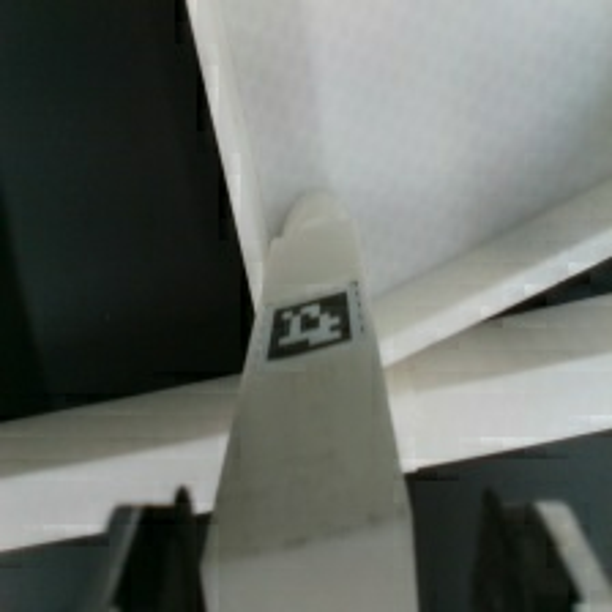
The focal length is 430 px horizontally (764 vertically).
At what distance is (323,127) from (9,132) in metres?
0.133

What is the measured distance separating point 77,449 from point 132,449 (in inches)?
1.03

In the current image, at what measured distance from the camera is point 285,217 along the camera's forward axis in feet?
0.617

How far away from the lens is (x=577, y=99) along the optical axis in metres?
0.179

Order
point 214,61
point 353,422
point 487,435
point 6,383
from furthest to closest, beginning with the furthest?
point 6,383
point 487,435
point 214,61
point 353,422

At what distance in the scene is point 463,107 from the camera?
7.07 inches

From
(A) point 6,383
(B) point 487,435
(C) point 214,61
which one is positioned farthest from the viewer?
(A) point 6,383

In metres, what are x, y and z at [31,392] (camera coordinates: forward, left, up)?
(0.207, 0.133, -0.024)

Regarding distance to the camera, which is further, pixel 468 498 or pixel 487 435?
pixel 468 498

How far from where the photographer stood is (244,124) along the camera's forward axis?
17.8 cm

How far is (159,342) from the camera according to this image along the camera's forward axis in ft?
0.665

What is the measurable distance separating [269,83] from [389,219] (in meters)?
0.061

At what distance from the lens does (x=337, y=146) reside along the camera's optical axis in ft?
0.599

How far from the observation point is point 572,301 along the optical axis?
19.3 centimetres

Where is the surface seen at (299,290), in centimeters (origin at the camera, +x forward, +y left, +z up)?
(13.5, 0.4, 0.2)

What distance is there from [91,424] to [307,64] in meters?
0.132

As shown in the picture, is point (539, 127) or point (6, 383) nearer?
point (539, 127)

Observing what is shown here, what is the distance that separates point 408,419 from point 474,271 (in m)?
0.048

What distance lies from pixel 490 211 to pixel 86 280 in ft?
0.594

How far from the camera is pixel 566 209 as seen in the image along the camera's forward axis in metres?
0.188

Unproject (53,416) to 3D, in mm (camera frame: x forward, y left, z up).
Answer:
(206, 122, -31)

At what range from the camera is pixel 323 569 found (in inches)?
3.06
